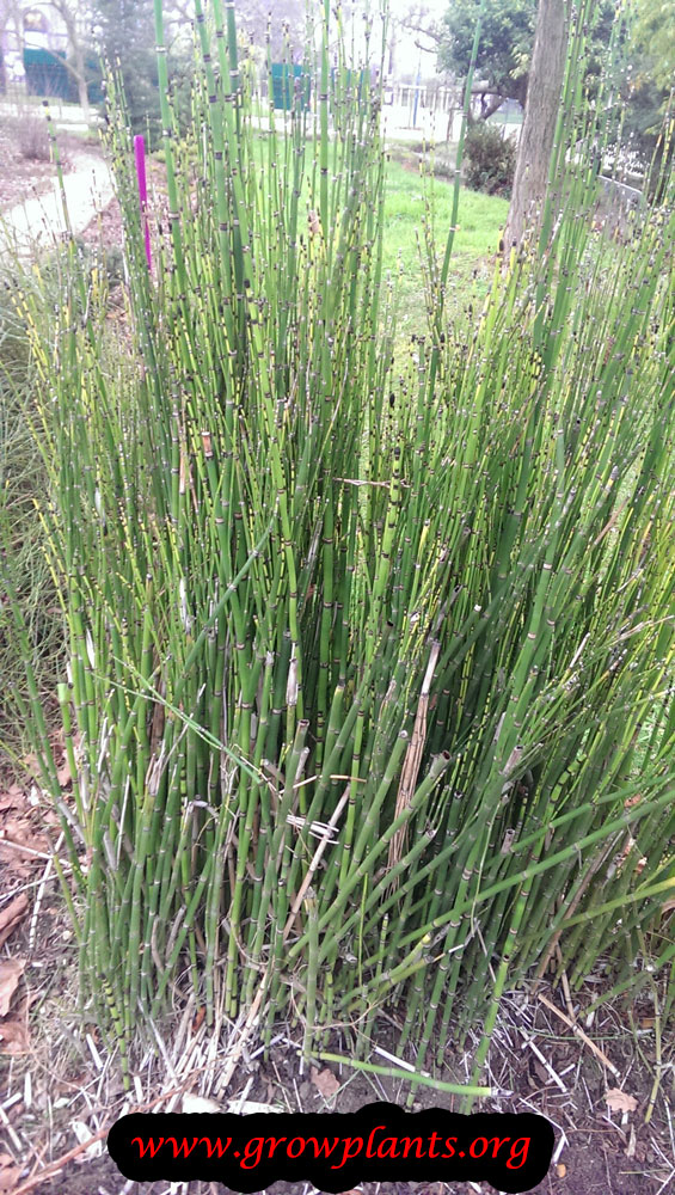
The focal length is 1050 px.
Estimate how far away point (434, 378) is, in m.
1.939
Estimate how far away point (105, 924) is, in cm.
207.1
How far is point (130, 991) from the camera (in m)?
2.075
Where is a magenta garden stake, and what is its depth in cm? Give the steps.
Position in the image: (142, 190)
Endpoints: (139, 136), (149, 268)
Apparent size = √((149 − 139)² + (268 − 136)²) = 132 px
Actual size ≈ 27.0 cm
Depth = focal length × actual size ÷ apparent size = 1050 × 27.0 ÷ 132 = 214.8 cm
